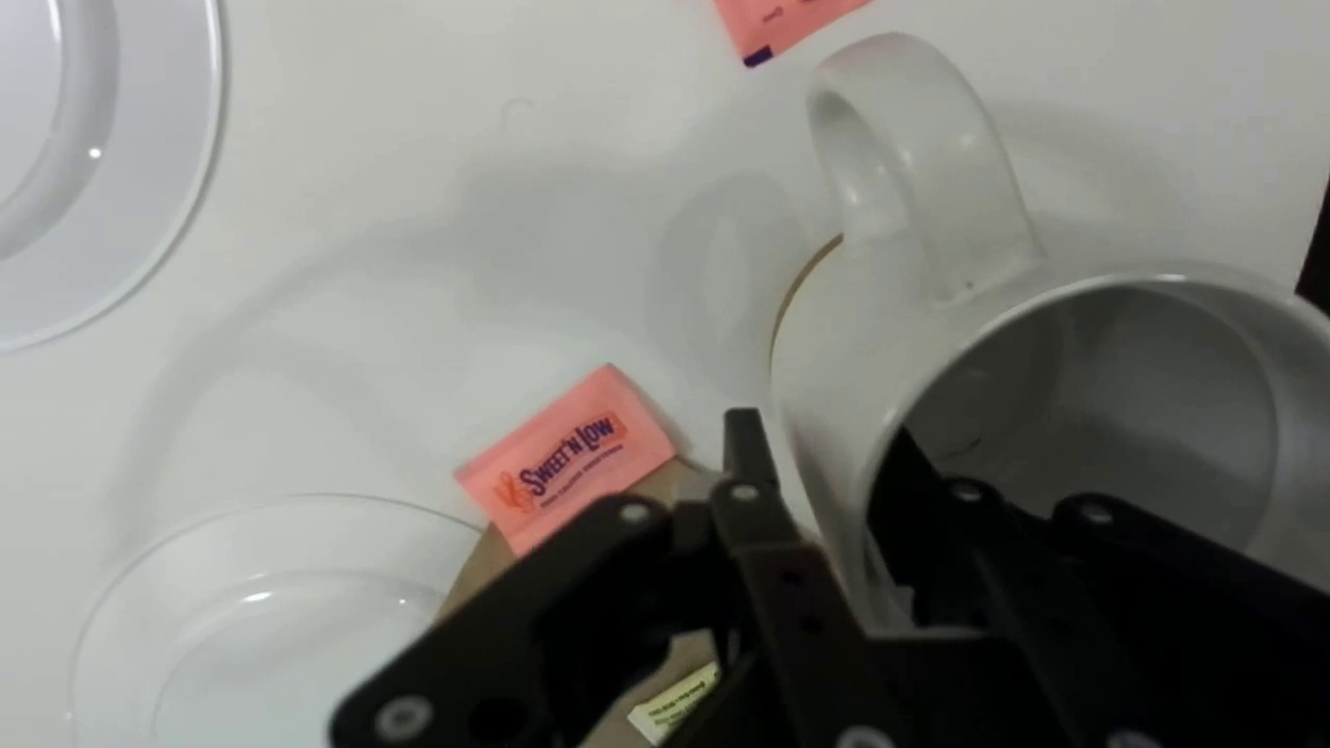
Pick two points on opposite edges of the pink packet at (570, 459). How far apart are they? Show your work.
Physical size ≈ 6.4 cm
Opposite edges: (488, 519), (649, 403)
Size in pixels = √((649 − 488)² + (519 − 403)²) = 198 px
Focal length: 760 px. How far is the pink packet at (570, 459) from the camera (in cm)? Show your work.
Depth = focal length × physical size / size in pixels = 760 × 6.4 / 198 = 24.6 cm
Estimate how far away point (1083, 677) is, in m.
0.08
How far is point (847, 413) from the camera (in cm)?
13.6
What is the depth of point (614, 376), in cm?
23.0
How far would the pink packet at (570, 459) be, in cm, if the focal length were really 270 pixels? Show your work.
Depth = focal length × physical size / size in pixels = 270 × 6.4 / 198 = 8.7 cm
